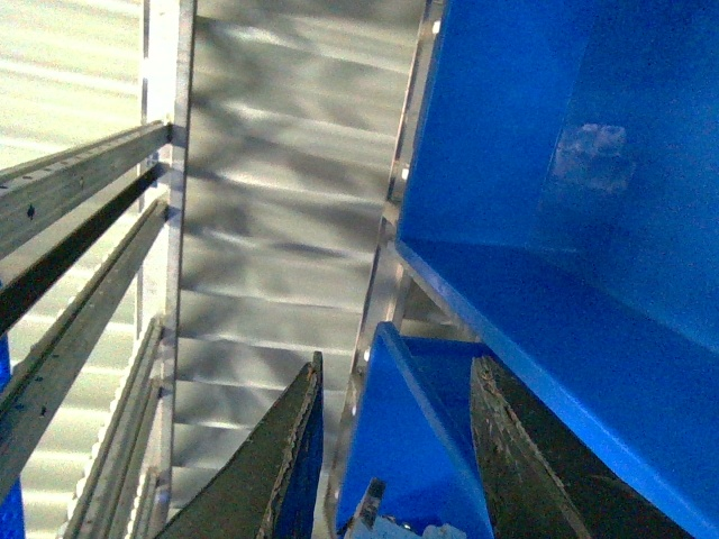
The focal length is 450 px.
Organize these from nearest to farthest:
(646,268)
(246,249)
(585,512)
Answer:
(585,512) < (646,268) < (246,249)

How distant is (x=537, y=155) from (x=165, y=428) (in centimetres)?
102.1

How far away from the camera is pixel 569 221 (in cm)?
47.1

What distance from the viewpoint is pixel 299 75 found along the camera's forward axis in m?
0.882

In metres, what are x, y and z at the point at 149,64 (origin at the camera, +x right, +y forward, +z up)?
(-0.388, 0.820, 0.389)

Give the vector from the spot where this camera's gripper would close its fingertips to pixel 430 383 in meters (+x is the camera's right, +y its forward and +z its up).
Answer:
(0.059, 0.320, -0.080)

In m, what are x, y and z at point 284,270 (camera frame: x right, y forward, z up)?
(-0.171, 1.022, 0.010)

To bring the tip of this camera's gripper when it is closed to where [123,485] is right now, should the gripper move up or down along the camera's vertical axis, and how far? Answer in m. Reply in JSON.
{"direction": "down", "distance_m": 0.315}

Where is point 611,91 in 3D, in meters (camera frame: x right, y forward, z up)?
(0.248, 0.436, 0.180)

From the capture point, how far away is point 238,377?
3.615ft

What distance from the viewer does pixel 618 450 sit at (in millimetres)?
196

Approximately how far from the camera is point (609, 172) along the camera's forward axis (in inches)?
16.94

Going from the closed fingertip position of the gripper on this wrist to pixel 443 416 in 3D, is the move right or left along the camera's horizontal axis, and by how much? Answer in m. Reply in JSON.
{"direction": "right", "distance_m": 0.061}

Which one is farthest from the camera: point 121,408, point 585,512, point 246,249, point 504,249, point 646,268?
point 246,249

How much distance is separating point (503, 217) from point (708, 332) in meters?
0.238

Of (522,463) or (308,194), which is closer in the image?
(522,463)

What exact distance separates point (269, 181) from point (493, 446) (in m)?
0.922

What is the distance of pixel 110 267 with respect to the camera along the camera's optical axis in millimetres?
602

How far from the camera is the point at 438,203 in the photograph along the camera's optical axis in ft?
1.640

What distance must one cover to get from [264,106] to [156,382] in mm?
656

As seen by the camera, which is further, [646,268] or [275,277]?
[275,277]

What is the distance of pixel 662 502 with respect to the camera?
17.4cm

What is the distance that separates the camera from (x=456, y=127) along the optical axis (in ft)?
1.547

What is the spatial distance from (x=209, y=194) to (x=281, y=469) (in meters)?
0.941

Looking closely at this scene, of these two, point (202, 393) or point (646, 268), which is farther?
point (202, 393)

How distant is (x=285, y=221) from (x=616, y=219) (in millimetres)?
699

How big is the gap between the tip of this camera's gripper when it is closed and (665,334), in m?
0.340
